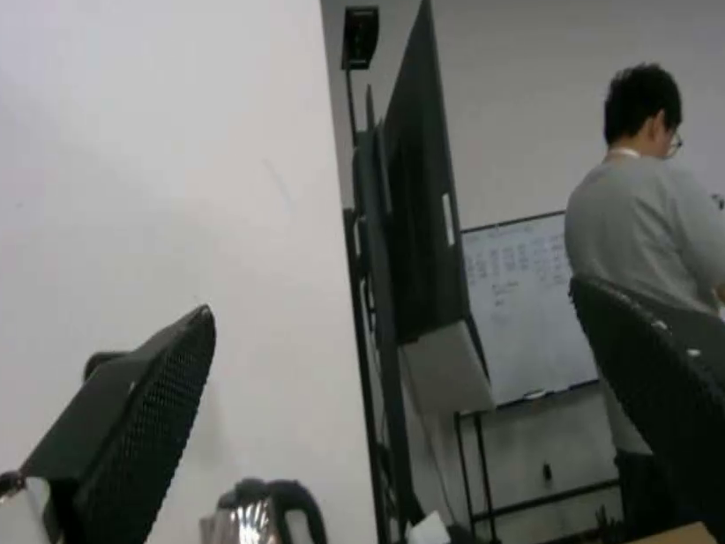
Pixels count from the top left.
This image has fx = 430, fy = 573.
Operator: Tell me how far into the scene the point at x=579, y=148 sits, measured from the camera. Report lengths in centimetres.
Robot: The camera is 319.2 centimetres from the point at x=579, y=148.
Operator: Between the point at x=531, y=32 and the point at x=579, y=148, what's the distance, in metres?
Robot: It's about 0.778 metres.
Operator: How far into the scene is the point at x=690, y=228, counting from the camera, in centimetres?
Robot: Maybe 112.6 centimetres.
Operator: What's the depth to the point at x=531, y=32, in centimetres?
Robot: That's 329.8 centimetres.
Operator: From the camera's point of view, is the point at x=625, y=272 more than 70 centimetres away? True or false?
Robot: true
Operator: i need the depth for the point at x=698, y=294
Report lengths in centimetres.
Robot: It's about 117.0 centimetres away.
